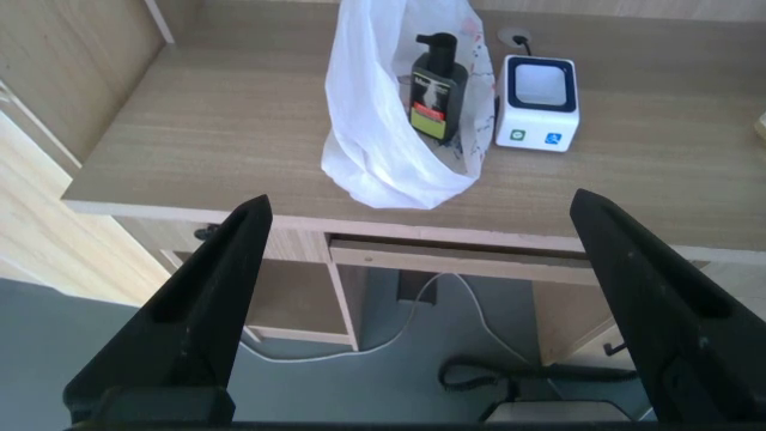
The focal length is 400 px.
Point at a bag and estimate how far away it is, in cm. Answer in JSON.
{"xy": [383, 143], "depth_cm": 38.2}
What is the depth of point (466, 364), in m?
1.035
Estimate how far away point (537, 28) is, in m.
0.671
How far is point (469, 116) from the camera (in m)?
0.485
